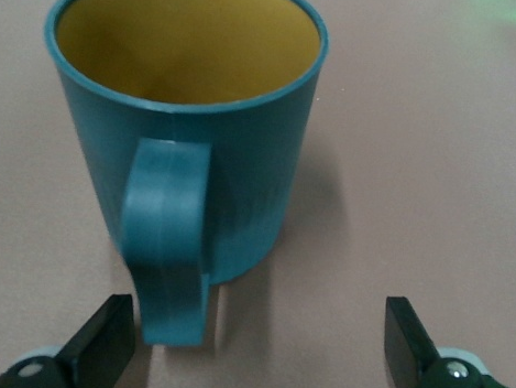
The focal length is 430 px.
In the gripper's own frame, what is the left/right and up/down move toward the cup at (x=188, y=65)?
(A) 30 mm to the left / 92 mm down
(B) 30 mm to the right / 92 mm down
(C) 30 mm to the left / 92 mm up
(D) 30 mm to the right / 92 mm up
(C) 30 mm to the left / 92 mm up
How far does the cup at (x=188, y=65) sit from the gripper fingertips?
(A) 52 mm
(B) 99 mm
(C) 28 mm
(B) 99 mm
